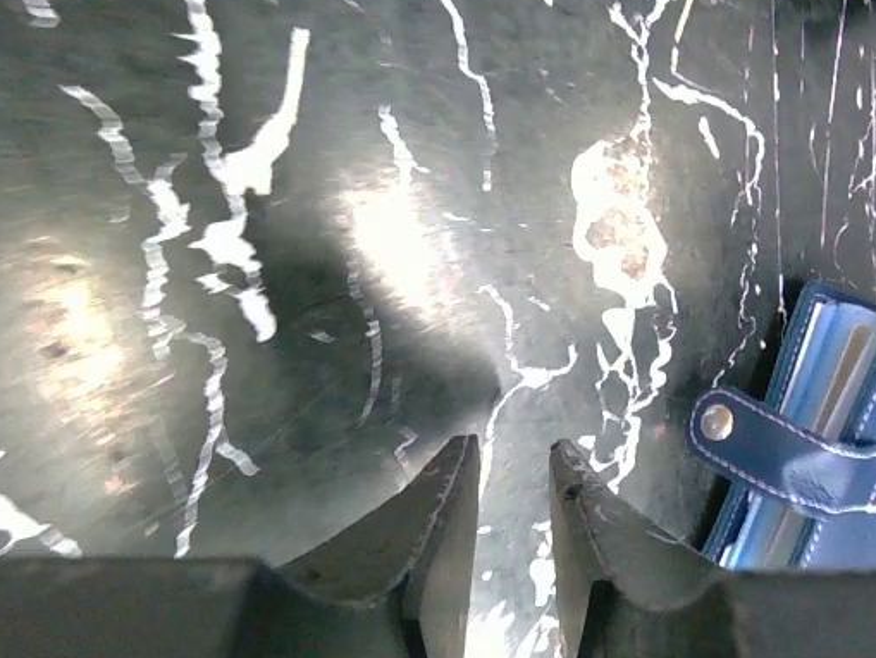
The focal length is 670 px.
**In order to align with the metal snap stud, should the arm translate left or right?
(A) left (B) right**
(B) right

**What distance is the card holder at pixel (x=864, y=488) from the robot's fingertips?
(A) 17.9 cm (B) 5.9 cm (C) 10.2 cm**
(C) 10.2 cm

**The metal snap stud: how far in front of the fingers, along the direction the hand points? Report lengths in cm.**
2.4 cm

